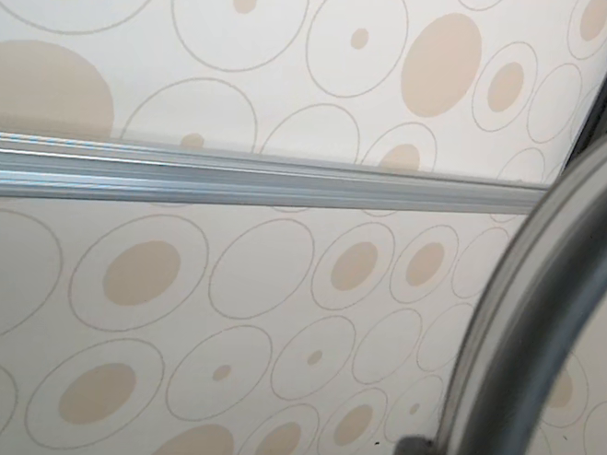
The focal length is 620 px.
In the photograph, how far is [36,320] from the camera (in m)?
0.529

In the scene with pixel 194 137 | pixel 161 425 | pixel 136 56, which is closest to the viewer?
pixel 136 56

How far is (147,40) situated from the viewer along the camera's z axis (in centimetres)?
44.3

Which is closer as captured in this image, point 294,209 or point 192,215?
point 192,215

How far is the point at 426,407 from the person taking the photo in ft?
3.026

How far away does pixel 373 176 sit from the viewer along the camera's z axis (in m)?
0.590

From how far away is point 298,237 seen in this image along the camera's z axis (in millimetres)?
620

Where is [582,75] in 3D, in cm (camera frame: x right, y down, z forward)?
(35.7, -17.8, 72.4)

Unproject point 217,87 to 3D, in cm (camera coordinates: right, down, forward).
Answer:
(-6.1, -10.1, 48.7)

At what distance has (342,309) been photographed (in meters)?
0.711

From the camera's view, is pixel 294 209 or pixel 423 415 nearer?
pixel 294 209

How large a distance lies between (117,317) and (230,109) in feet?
0.605

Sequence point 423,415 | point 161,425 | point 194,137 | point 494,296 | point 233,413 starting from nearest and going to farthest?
point 494,296 → point 194,137 → point 161,425 → point 233,413 → point 423,415

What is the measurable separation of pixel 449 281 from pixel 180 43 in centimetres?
47.7

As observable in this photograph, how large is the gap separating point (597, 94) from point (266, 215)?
48.1 cm

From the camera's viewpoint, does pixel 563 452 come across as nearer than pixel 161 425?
No

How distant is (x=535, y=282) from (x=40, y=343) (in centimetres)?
52.3

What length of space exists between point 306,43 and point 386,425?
0.556 metres

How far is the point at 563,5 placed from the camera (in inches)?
24.97

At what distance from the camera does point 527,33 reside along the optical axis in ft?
2.066

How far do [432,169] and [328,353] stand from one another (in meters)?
0.227

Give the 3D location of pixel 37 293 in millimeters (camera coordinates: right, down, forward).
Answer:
(-181, 38, 516)

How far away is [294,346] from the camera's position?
2.302ft
